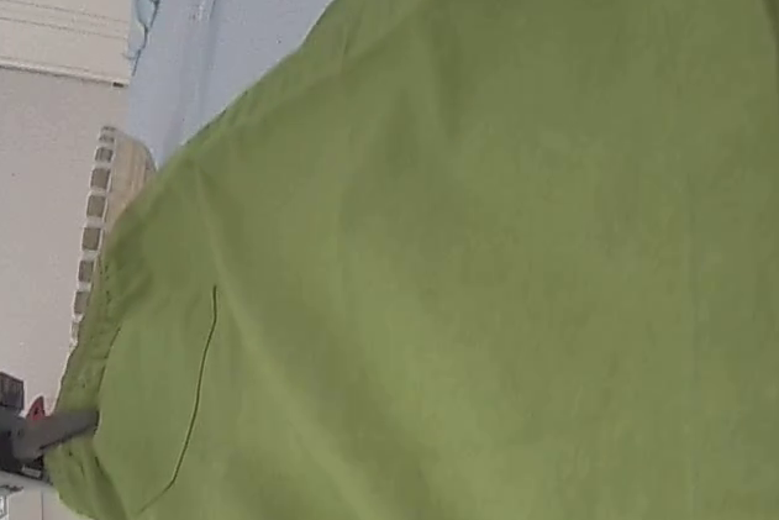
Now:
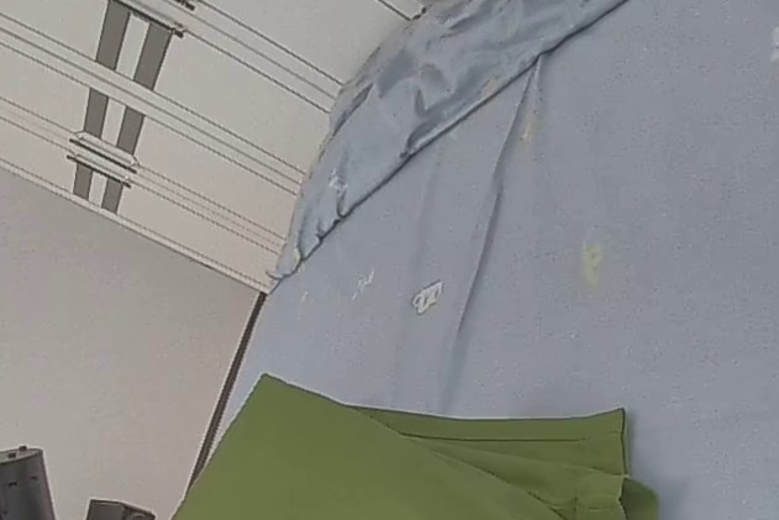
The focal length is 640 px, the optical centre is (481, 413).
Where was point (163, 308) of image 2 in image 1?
[63, 136]
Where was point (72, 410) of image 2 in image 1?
[3, 262]
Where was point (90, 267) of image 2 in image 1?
out of view
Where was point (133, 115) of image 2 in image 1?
out of view
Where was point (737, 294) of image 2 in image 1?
out of view
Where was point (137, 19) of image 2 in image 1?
out of view
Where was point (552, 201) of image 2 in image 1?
out of view
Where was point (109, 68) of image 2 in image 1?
out of view
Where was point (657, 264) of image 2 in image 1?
out of view
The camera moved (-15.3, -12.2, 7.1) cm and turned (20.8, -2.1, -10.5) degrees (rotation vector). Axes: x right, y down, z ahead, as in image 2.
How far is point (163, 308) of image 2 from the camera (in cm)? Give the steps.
Match in image 1: (63, 136)
Lens distortion: too large to triangulate
Estimated depth: about 304.1 cm
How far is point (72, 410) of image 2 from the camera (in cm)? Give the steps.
Match in image 1: (3, 262)
Lens distortion: too large to triangulate
Estimated depth: about 283.5 cm
